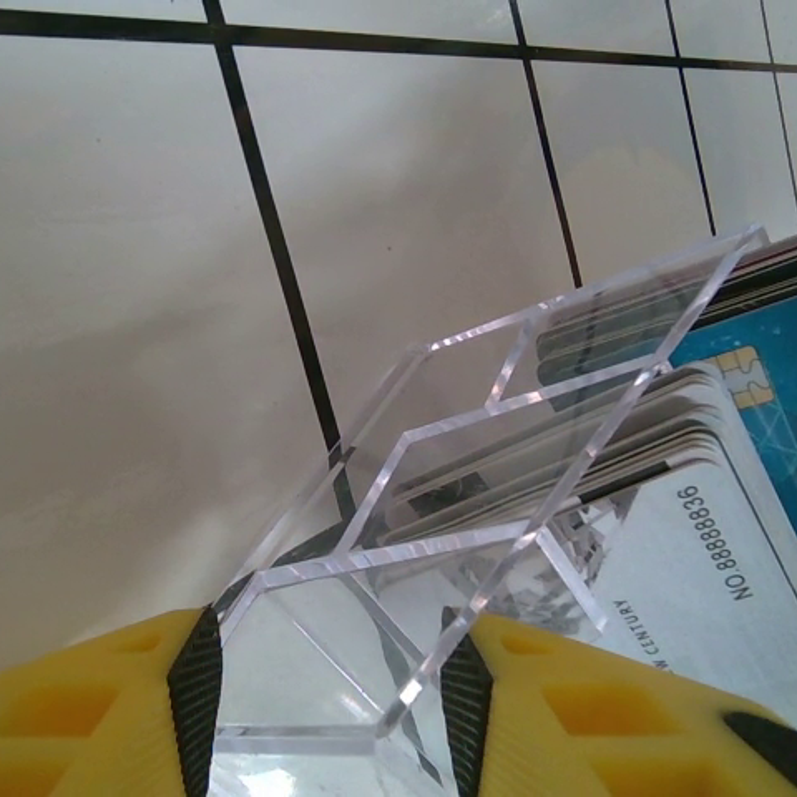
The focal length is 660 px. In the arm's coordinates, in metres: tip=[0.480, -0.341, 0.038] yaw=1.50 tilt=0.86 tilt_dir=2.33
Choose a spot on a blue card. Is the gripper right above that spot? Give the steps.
Blue card: pixel (789, 432)
Where the gripper would land: (235, 613)
Gap right in the picture ≈ 0.060 m
Gap up in the picture ≈ 0.030 m
Picture right, in the arm's axes = (cos(yaw), sin(yaw)) = (cos(1.50), sin(1.50)) = (0.071, 0.997)
Picture up, in the arm's axes = (-sin(yaw), cos(yaw)) = (-0.997, 0.071)
Move = gap right × picture right + gap up × picture up = 0.060 × (0.071, 0.997) + 0.030 × (-0.997, 0.071) = (-0.026, 0.062) m
New position = tip + move = (0.480, -0.341) + (-0.026, 0.062) = (0.454, -0.279) m
Length of the move = √((-0.026)² + 0.062²) = 0.067 m
Lined up (within 0.02 m)? 0.067 ≥ 0.02, so no
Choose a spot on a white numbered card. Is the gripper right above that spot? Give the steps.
White numbered card: pixel (689, 550)
Where the gripper would land: (235, 613)
Gap right in the picture ≈ 0.040 m
Gap up in the picture ≈ 0.013 m
Picture right, in the arm's axes = (cos(yaw), sin(yaw)) = (cos(1.50), sin(1.50)) = (0.071, 0.997)
Picture up, in the arm's axes = (-sin(yaw), cos(yaw)) = (-0.997, 0.071)
Move = gap right × picture right + gap up × picture up = 0.040 × (0.071, 0.997) + 0.013 × (-0.997, 0.071) = (-0.010, 0.041) m
New position = tip + move = (0.480, -0.341) + (-0.010, 0.041) = (0.470, -0.300) m
Length of the move = √((-0.010)² + 0.041²) = 0.042 m
Lined up (within 0.02 m)? 0.042 ≥ 0.02, so no
